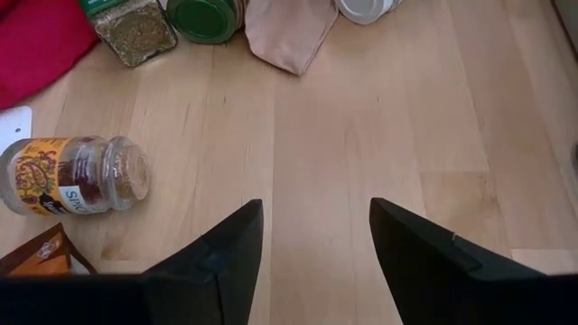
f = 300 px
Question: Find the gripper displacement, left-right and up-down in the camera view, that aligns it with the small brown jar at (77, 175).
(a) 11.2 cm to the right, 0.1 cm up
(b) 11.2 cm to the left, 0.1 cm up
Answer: (b) 11.2 cm to the left, 0.1 cm up

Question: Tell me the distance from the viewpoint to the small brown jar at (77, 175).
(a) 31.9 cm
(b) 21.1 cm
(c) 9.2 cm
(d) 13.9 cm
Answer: (d) 13.9 cm

